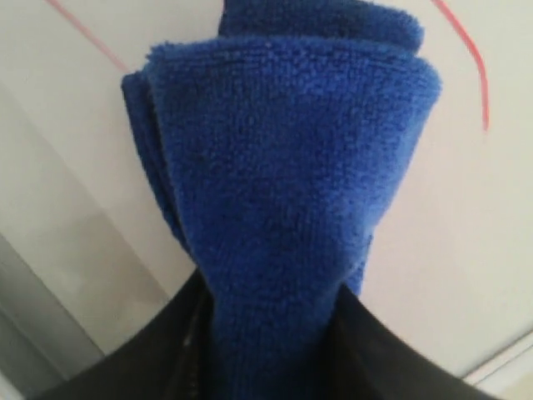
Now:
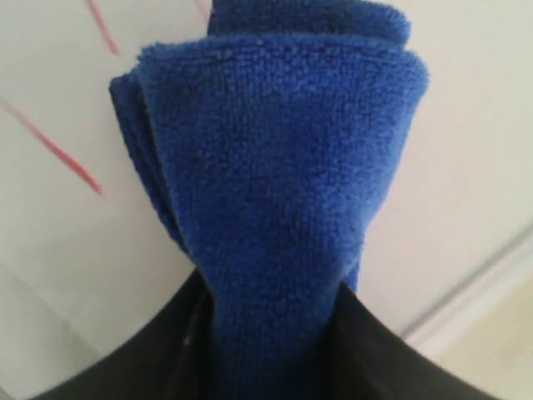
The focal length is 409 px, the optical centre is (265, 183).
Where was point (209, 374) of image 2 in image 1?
on the gripper
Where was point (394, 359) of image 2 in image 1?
on the gripper
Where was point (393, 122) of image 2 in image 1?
moved
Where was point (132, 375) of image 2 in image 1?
on the gripper
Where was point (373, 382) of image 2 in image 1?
on the gripper
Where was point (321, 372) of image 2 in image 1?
on the gripper
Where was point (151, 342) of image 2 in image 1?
on the gripper
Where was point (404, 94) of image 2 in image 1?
moved
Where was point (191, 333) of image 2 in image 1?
on the gripper
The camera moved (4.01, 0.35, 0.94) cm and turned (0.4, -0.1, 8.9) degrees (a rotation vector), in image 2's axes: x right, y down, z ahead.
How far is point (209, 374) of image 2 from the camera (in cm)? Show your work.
Match in image 1: it moves with the camera, so can't triangulate
Depth ≈ 8.6 cm
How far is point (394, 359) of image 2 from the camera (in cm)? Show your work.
Match in image 1: it moves with the camera, so can't triangulate
Depth ≈ 7.2 cm
